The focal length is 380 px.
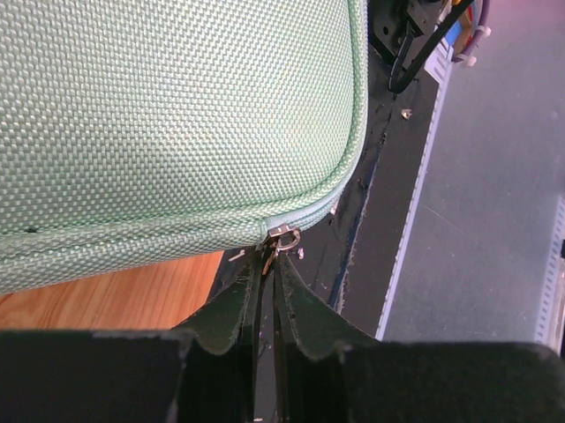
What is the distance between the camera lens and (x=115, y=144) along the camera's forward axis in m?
0.093

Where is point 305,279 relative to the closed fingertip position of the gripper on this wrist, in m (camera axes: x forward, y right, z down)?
(0.104, 0.021, 0.026)

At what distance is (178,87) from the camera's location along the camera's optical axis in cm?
10.1

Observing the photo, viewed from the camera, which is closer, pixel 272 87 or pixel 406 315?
pixel 272 87

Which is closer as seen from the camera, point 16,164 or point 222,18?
point 16,164

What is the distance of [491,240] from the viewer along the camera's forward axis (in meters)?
0.424

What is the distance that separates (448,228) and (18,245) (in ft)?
1.165

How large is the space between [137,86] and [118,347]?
0.259 feet

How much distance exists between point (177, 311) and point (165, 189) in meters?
0.113

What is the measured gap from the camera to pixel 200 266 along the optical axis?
203 mm

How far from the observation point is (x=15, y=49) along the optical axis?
8.1 centimetres

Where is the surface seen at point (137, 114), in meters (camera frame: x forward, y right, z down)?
(0.095, -0.037, -0.025)

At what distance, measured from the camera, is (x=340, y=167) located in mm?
137

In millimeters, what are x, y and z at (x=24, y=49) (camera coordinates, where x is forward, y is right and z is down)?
(82, -57, -36)

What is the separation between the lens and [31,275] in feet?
0.278

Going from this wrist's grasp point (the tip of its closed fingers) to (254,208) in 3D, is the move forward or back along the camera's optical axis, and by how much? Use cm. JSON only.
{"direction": "back", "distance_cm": 3.1}

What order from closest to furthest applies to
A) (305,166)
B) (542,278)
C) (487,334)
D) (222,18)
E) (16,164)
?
(16,164) < (222,18) < (305,166) < (487,334) < (542,278)

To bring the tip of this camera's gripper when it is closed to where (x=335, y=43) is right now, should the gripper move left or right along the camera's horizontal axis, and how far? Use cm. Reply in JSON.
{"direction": "right", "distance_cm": 2.4}

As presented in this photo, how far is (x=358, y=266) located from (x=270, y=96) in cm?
19.1

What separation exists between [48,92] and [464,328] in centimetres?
41.4

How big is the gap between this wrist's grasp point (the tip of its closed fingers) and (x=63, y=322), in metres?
0.095

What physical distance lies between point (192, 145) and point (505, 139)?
1.449ft

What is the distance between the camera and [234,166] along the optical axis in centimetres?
11.2

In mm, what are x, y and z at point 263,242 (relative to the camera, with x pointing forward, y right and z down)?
(122, -6, 10)

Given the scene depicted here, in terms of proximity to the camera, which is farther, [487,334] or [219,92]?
[487,334]

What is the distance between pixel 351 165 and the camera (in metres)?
0.139

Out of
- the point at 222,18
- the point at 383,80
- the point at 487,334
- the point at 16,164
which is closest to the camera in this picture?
the point at 16,164
